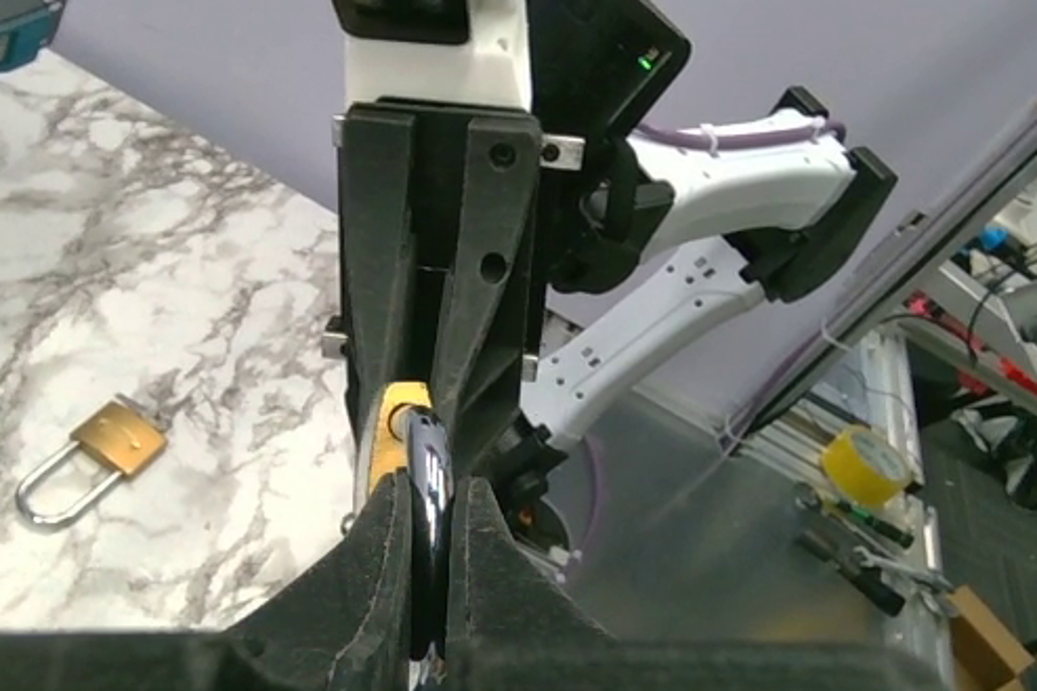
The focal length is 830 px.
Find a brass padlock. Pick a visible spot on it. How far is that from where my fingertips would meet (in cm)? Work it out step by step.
Where the fingertips would meet: pixel (440, 496), depth ≈ 14.9 cm
Brass padlock: pixel (118, 435), depth ≈ 64.0 cm
Forward = object depth - fingertip depth = 64.0 - 14.9 = 49.1 cm
Right of the fingertips ≈ -27.3 cm
Down from the fingertips ≈ 1.5 cm
Total distance = √(forward² + right² + down²) = √(49.1² + (-27.3)² + 1.5²) = 56.2 cm
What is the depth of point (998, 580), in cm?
233.9
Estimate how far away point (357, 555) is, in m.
0.103
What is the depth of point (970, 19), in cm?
64.5
